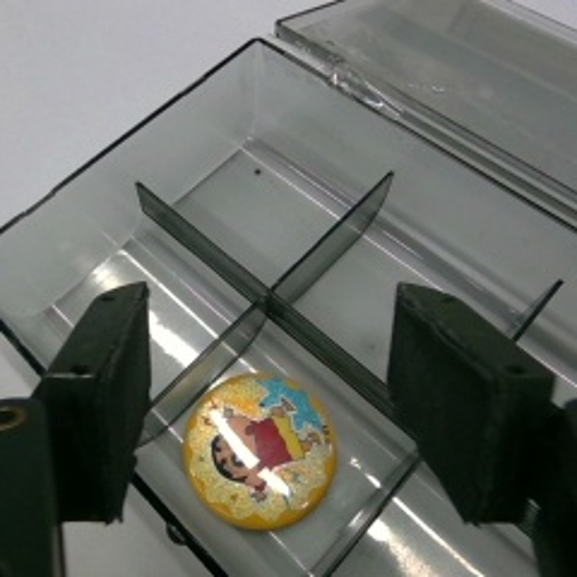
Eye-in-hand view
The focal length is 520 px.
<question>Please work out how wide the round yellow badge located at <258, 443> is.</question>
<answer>0.043 metres</answer>
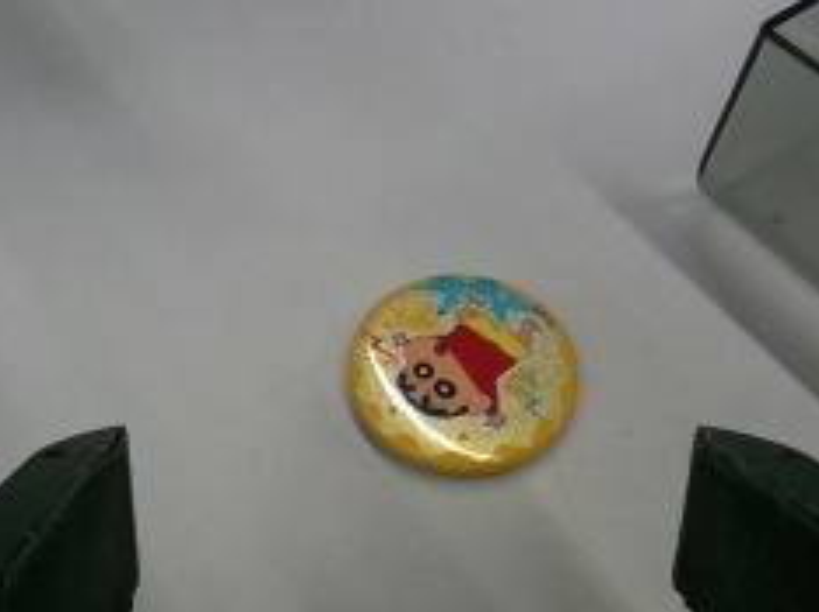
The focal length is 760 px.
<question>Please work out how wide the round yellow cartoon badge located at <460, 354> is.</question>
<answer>0.042 metres</answer>
